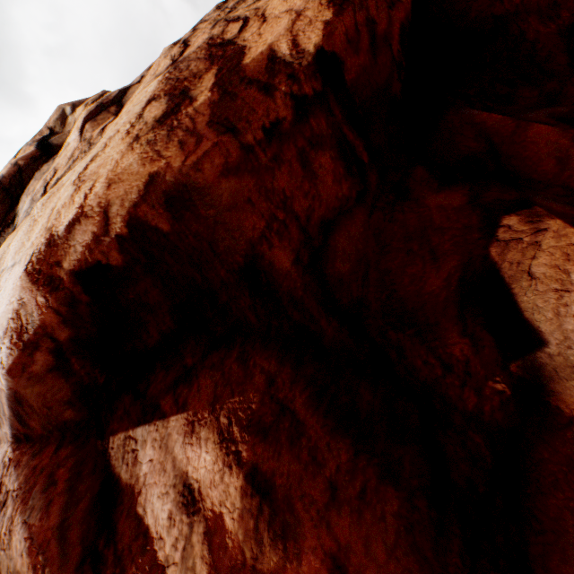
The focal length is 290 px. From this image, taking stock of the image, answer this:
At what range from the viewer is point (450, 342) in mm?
2748

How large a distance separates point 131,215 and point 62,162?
475 centimetres

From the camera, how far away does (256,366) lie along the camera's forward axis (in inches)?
117

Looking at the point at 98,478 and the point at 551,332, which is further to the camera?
the point at 98,478

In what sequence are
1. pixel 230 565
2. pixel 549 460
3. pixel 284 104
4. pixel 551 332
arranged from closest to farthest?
pixel 230 565 → pixel 549 460 → pixel 551 332 → pixel 284 104

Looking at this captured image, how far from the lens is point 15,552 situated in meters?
2.41

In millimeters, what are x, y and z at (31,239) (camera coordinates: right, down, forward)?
(-3403, -628, 3828)

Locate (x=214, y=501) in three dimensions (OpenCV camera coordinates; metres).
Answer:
(-0.56, 1.66, 2.22)

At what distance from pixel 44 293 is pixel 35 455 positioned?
1654mm

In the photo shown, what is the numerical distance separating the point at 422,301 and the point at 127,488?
331cm

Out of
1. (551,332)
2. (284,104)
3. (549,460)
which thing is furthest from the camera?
(284,104)

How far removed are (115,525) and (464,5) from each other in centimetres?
897

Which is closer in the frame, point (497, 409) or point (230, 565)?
point (230, 565)

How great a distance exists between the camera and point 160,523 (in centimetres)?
233

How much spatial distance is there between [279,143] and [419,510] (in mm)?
3710

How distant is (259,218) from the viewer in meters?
3.28

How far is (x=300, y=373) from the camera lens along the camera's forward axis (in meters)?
2.92

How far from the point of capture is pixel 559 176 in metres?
3.00

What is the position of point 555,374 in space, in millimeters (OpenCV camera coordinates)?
(2205, 718, 2355)

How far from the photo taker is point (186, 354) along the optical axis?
10.9 ft

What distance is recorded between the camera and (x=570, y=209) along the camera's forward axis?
2629mm

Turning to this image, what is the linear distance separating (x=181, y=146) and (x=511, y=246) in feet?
11.4
